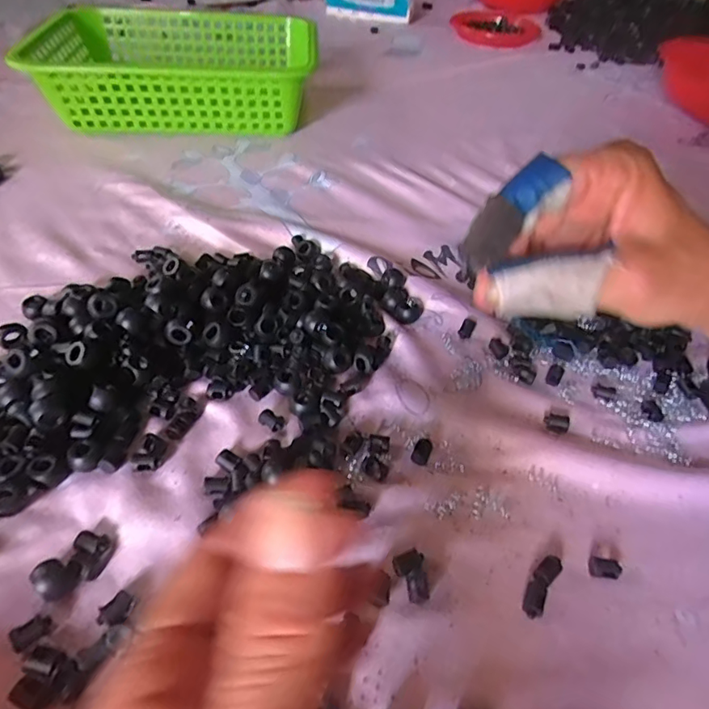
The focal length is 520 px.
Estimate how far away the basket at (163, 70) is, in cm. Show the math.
Edges: (5, 62), (316, 66)
True span ≈ 36.9 cm
Span in the image = √((316 - 5)² + (66 - 62)²) = 311 px
Distance from the camera = focal length · true span / span in the image = 520 · 36.9 / 311 = 61.7 cm
